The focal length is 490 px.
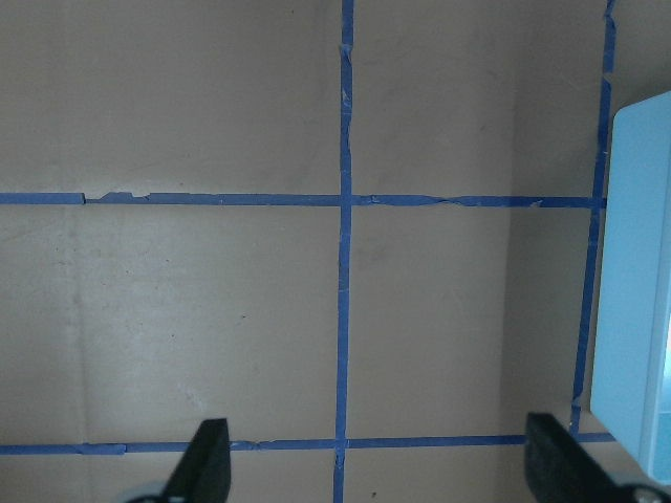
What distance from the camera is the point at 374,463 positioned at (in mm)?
489

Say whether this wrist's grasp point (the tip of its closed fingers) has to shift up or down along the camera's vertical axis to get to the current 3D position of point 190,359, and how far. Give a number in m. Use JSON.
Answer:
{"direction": "down", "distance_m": 0.045}

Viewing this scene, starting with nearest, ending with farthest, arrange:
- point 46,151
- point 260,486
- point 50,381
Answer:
point 46,151
point 50,381
point 260,486

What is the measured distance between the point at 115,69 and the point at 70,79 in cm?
3.9

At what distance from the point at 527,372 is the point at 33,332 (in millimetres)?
472

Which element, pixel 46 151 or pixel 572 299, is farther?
pixel 572 299

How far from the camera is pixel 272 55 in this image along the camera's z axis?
1.384 ft

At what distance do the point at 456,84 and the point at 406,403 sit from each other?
30.6 cm

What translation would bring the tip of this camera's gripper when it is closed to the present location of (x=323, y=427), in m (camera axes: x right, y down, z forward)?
(-0.026, 0.115, 0.319)

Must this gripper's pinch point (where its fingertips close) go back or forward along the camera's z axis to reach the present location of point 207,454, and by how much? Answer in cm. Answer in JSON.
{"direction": "back", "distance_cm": 3.5}

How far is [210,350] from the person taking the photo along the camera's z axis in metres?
0.460

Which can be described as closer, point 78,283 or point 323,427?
point 78,283

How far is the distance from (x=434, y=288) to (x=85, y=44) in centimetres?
37.5

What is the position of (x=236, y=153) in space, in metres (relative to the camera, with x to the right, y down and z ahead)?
(-0.090, -0.087, 0.433)

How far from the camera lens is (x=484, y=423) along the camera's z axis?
0.489 m

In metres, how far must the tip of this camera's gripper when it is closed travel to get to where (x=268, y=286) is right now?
0.304

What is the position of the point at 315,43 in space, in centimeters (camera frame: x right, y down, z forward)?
(-2.0, -18.0, 42.3)

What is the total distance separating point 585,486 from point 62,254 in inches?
17.71

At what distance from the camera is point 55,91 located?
0.416 m

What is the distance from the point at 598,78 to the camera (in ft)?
1.452

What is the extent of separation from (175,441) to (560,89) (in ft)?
1.606

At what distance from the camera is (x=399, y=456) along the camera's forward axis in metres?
0.489

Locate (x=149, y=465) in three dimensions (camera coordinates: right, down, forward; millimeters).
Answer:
(-183, 209, 474)

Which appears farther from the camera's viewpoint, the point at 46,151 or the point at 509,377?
the point at 509,377

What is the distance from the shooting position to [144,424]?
0.467 metres

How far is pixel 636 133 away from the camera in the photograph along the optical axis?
1.364ft

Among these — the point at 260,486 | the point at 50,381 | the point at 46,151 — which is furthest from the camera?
the point at 260,486
